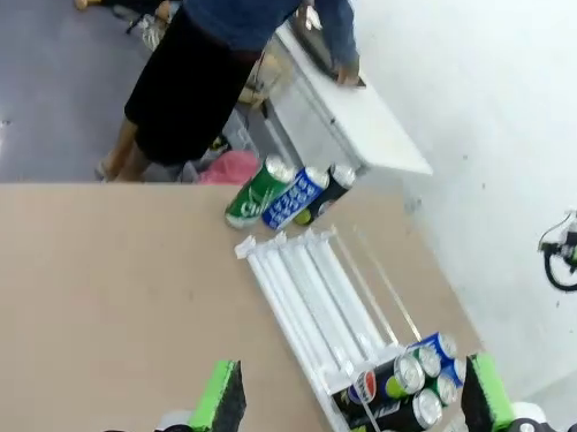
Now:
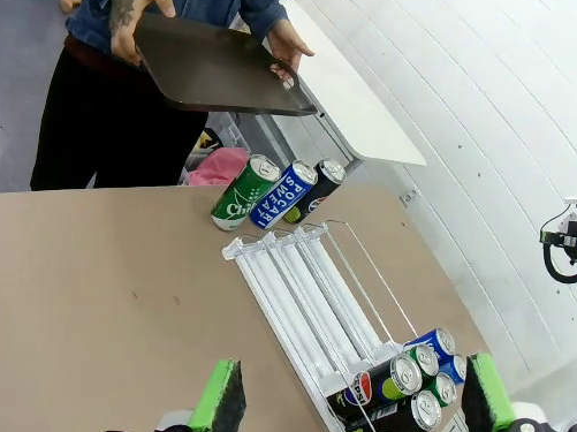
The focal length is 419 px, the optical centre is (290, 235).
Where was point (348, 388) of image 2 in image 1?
[352, 386]
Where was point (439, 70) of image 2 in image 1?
[447, 81]
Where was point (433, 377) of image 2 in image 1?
[434, 378]
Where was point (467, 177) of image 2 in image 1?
[471, 188]
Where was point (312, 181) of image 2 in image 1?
[323, 184]
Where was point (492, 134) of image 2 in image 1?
[498, 145]
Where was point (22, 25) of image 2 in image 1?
[36, 21]
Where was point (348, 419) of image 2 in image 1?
[351, 417]
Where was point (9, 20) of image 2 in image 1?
[23, 15]
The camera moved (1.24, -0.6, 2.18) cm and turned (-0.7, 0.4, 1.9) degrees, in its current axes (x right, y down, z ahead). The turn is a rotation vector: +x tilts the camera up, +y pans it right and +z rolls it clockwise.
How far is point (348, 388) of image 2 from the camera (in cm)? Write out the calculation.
In image 1: (352, 386)
Lens distortion: too large to triangulate
Estimated depth ≈ 54.8 cm
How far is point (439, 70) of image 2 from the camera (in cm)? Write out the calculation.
In image 1: (447, 81)
Lens distortion: too large to triangulate
Estimated depth ≈ 196.3 cm
